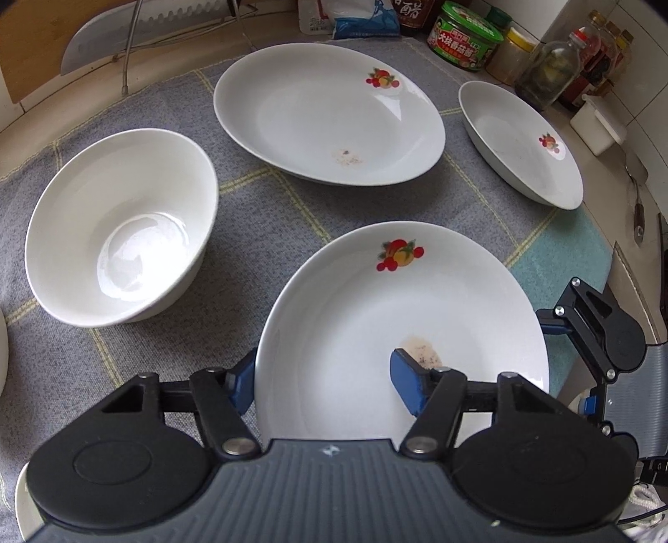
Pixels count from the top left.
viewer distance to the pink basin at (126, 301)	No pink basin in view.
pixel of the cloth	(251, 201)
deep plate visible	Yes.
